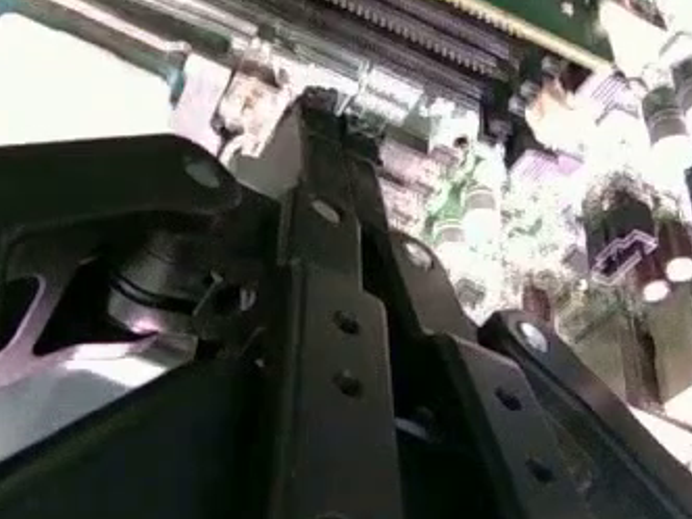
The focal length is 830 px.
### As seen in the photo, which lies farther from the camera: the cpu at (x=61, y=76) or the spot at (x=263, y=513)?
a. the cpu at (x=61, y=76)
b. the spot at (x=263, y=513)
a. the cpu at (x=61, y=76)

